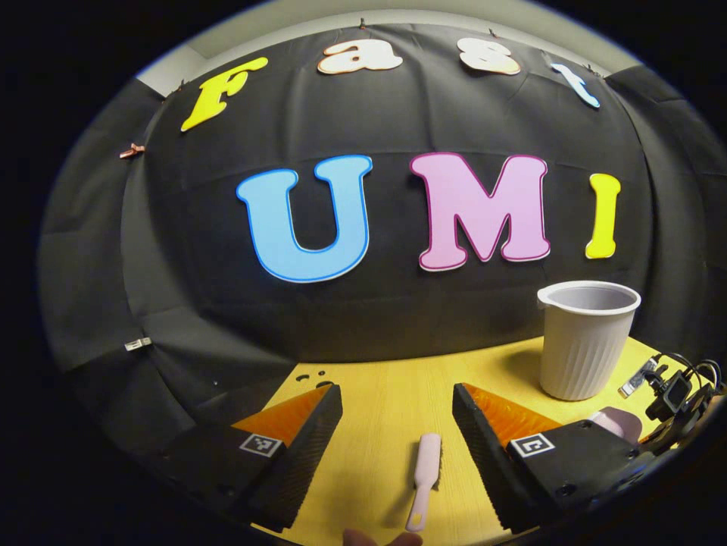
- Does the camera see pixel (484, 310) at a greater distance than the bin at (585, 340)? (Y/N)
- Y
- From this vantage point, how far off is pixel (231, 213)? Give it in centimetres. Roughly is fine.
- 59 centimetres or so.
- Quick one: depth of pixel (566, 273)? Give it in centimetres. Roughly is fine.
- Approximately 53 centimetres.
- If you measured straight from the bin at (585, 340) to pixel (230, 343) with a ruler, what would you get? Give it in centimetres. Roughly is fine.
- Roughly 98 centimetres in a straight line.
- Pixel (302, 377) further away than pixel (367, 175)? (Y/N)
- Y
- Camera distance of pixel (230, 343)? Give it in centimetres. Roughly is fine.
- Approximately 70 centimetres.
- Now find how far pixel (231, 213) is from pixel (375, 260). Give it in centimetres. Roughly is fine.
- My estimate is 43 centimetres.
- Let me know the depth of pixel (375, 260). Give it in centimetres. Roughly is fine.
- Roughly 59 centimetres from the viewpoint.
